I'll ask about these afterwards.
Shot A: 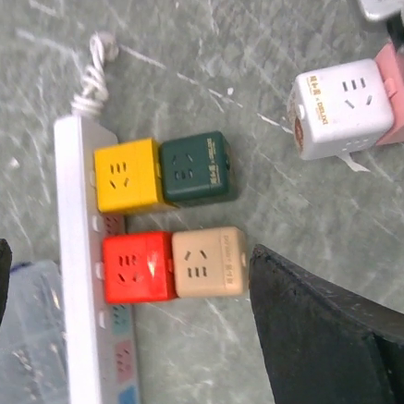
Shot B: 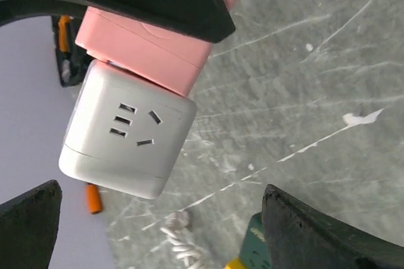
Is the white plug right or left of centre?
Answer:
Left
